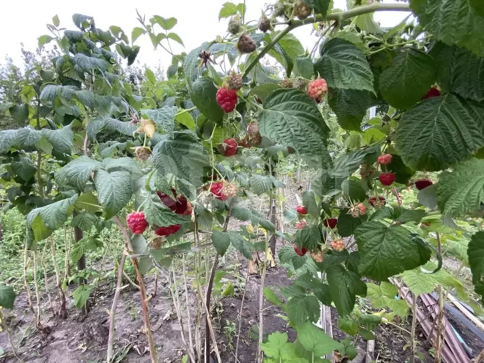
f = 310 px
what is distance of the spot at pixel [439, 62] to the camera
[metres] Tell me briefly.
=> The depth of the spot at pixel [439, 62] is 0.315m.
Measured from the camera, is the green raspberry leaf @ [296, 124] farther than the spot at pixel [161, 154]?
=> No.
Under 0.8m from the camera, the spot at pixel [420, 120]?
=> Yes.
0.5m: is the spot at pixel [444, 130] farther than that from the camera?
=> No.
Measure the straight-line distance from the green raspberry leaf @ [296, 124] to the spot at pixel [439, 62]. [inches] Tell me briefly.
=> The Euclidean distance from the green raspberry leaf @ [296, 124] to the spot at pixel [439, 62] measures 6.5in.
